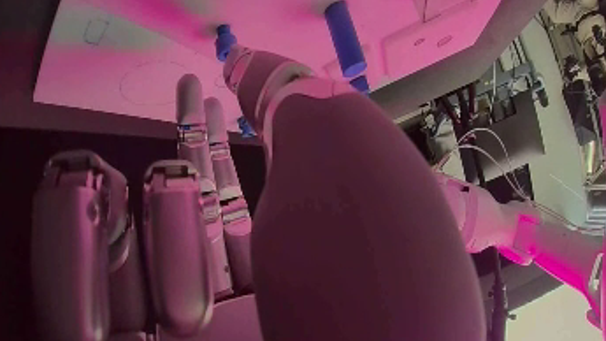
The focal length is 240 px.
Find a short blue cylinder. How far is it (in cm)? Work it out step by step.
Location: (352, 58)
Endpoints: (333, 4), (356, 74)
Apparent size = sqrt((356 - 333)^2 + (74 - 4)^2) = 74 px
Physical size: about 4.0 cm
Depth = focal length * physical size / apparent size = 240 * 4.0 / 74 = 13.0 cm
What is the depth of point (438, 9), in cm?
14.9
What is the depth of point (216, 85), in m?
0.210
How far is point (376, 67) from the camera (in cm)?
26.8
